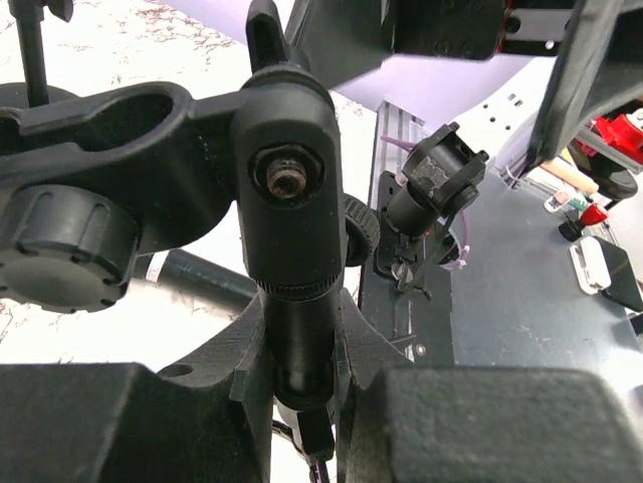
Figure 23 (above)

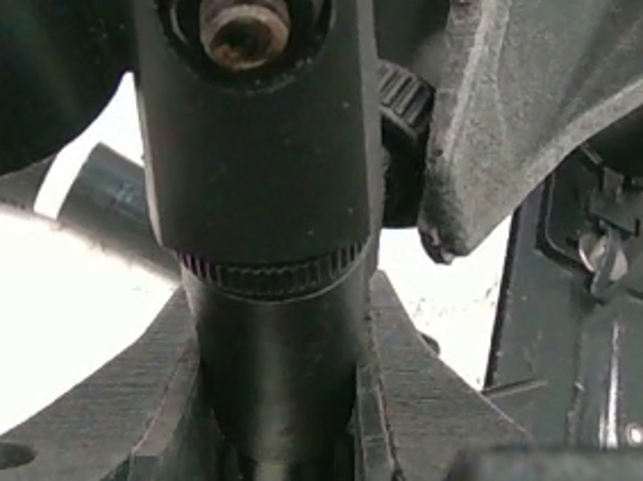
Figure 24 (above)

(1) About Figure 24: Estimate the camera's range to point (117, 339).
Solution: 0.348 m.
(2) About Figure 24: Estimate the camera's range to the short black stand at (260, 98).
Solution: 0.062 m.
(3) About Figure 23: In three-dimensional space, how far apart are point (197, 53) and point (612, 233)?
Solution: 0.902 m.
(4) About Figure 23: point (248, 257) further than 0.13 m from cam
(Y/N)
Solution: N.
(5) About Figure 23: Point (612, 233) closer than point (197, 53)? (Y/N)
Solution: N.
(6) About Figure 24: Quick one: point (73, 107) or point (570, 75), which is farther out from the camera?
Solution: Point (570, 75).
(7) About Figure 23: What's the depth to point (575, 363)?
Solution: 0.539 m.
